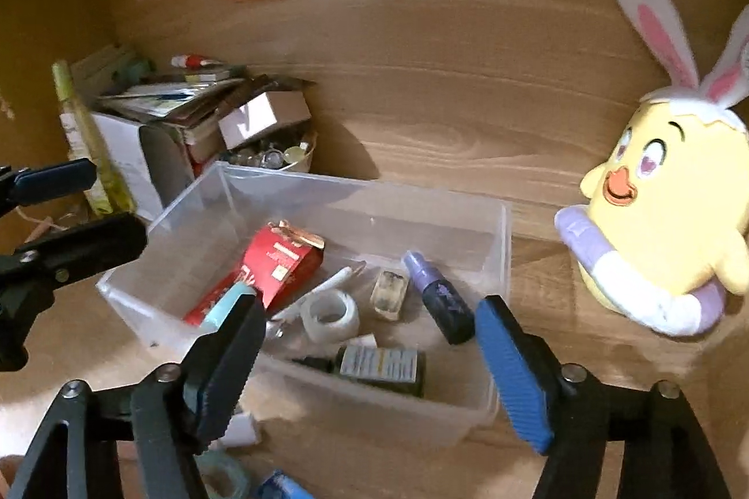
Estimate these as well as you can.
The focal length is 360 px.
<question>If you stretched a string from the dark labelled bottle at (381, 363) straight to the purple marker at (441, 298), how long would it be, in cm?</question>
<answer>7.0 centimeters</answer>
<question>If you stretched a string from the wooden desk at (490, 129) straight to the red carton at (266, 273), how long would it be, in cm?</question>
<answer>24.5 centimeters</answer>
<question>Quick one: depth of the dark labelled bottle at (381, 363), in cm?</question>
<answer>18.8 centimeters</answer>
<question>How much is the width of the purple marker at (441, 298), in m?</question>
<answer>0.025 meters</answer>
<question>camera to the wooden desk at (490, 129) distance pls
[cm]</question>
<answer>32.7 centimeters</answer>
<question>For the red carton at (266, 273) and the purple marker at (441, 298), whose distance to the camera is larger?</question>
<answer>the red carton</answer>
